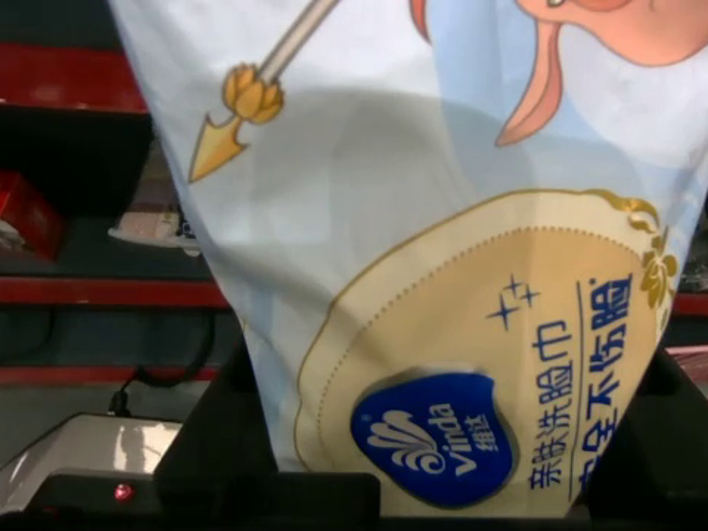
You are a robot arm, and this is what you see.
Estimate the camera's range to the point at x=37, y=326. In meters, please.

1.060 meters

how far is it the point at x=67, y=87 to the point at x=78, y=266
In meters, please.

0.440 meters

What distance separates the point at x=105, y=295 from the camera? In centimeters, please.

71.4 centimeters

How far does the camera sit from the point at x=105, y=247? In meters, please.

0.712 meters

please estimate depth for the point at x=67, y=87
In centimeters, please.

32.7 centimeters

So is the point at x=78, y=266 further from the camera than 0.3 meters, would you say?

yes

